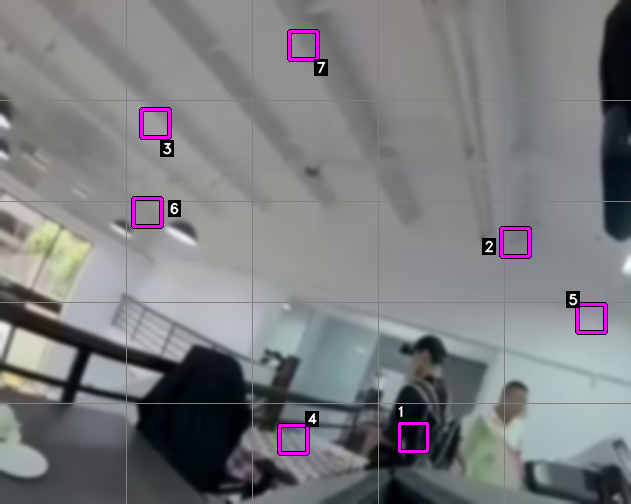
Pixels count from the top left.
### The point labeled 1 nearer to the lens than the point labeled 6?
yes

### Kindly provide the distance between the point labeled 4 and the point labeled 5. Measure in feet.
around 10 ft

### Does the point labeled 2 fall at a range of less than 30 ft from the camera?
yes

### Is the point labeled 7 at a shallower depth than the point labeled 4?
no

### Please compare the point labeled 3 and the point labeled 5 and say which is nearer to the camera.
the point labeled 5

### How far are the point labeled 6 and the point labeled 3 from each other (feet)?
around 9 ft

